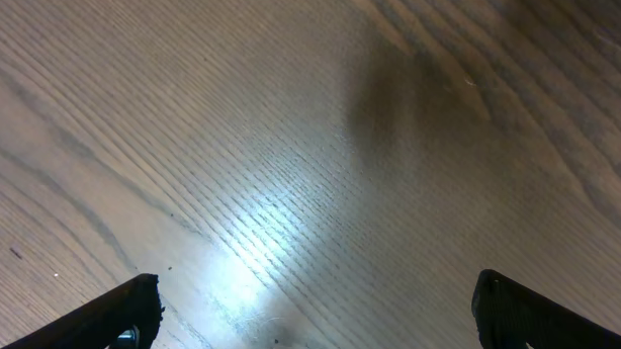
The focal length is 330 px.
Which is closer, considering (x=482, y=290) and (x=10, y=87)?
(x=482, y=290)

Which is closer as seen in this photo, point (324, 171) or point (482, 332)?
point (482, 332)

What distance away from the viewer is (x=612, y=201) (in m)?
0.190

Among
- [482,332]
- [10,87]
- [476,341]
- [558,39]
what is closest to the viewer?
[482,332]

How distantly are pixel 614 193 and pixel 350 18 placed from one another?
0.186 metres

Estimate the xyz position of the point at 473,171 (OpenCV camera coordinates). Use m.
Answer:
(0.100, -0.002, 0.200)

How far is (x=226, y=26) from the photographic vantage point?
21.1 cm

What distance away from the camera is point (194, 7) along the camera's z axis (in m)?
0.213

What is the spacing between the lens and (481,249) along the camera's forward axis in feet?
0.678

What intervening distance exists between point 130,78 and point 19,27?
0.313ft

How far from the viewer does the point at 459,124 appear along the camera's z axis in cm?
19.7

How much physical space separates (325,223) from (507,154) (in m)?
0.119

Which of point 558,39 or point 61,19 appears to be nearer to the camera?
point 558,39

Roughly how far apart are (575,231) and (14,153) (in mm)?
399

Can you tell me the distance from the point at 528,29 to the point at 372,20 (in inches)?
3.43

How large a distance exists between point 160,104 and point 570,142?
26.0cm

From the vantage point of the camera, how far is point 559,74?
0.184m

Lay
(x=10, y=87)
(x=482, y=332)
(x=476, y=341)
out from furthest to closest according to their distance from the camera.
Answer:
(x=10, y=87), (x=476, y=341), (x=482, y=332)

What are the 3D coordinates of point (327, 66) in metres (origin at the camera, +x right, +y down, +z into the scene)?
(0.010, -0.068, 0.205)

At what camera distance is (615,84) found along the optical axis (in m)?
0.180

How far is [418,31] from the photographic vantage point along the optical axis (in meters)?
0.193

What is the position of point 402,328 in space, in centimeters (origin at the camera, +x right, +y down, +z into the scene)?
(6.2, 10.5, 22.3)

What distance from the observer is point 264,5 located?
8.08 inches
